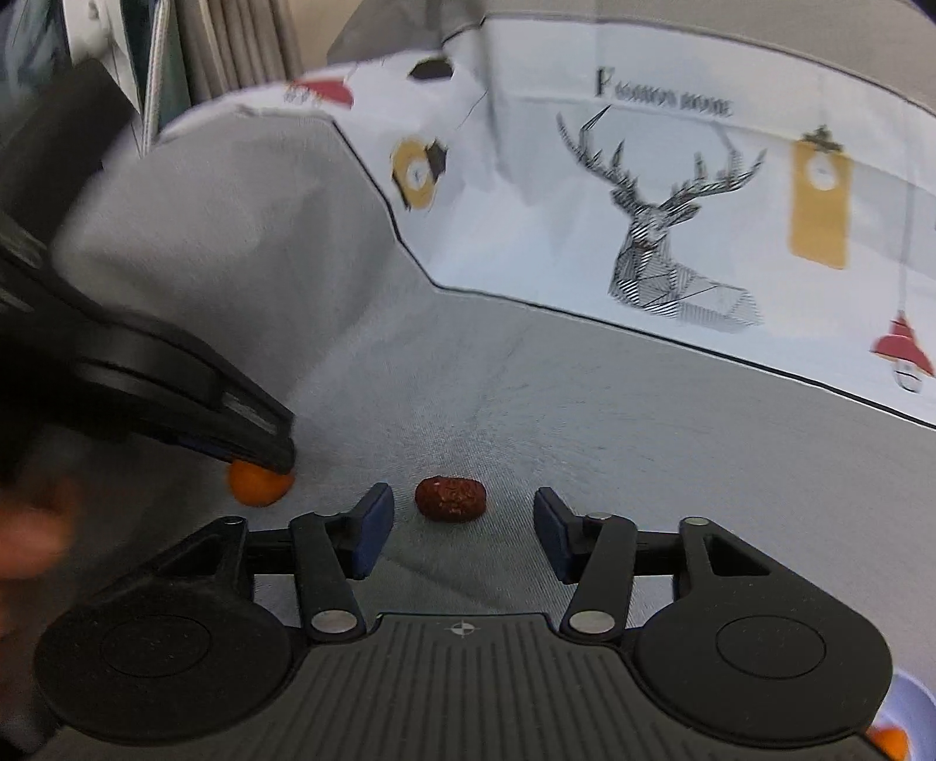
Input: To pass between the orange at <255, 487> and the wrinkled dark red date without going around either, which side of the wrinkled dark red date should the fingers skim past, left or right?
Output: left
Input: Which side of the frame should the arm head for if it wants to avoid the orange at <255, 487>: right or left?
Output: right
